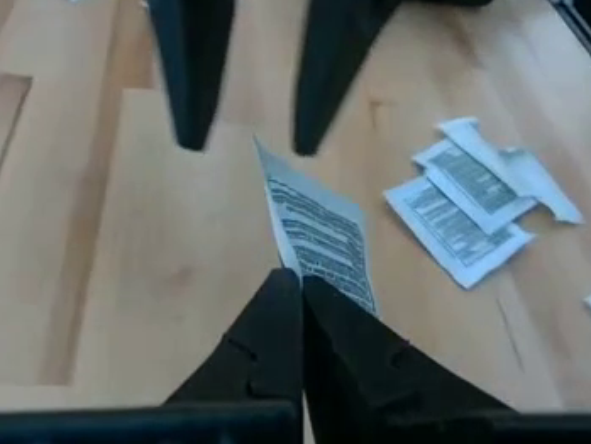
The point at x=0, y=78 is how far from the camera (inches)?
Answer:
9.9
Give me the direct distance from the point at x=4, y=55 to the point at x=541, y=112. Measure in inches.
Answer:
12.0
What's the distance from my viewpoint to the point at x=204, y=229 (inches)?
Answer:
8.8
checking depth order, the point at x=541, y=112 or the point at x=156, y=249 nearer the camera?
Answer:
point at x=156, y=249
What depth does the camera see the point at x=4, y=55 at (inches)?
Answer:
10.3
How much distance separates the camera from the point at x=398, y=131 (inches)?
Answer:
11.6
